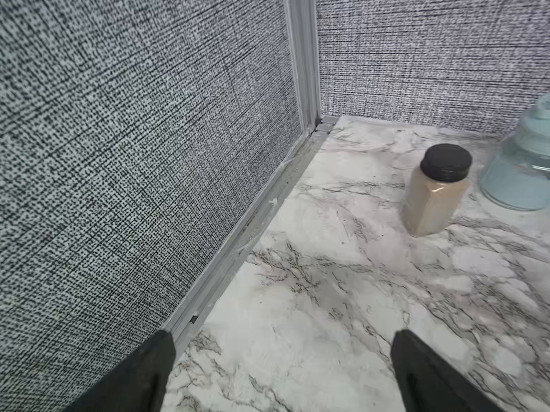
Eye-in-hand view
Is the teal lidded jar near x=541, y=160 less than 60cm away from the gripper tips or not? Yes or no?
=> yes
